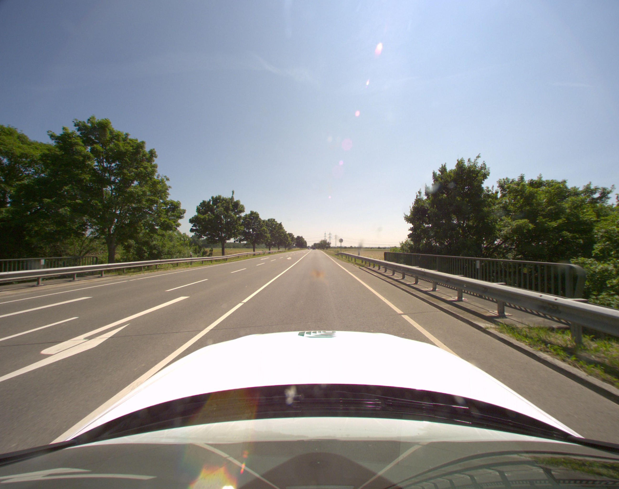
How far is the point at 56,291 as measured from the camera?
8523 millimetres

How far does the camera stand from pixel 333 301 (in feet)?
20.5

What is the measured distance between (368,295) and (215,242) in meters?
28.8

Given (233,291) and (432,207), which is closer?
(233,291)

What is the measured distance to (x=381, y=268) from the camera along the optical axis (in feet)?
46.4

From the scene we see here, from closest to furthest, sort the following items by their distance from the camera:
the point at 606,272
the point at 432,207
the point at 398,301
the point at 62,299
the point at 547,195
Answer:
1. the point at 398,301
2. the point at 62,299
3. the point at 606,272
4. the point at 547,195
5. the point at 432,207

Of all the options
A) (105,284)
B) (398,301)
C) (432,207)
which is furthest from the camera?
(432,207)

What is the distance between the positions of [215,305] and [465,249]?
16042 mm

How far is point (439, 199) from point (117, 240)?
76.4 ft

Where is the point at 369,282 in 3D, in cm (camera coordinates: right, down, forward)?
(226, 157, 933)

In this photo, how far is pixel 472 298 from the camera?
19.4 ft

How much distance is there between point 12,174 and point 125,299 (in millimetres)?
17242

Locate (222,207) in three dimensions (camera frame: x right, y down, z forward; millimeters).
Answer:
(-12218, -4644, 30873)

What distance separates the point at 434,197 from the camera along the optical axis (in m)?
17.9

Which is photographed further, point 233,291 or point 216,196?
point 216,196

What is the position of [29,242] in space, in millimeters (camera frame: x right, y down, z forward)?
(-22390, -32, 18273)

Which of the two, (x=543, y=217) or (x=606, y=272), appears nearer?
(x=606, y=272)

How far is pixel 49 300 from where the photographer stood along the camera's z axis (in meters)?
6.99

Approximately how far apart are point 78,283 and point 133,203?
17.1ft

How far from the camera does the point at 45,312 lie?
5.65 m

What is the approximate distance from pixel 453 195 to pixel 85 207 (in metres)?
24.6

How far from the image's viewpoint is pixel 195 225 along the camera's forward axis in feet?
98.3

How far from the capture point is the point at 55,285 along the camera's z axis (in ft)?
30.9
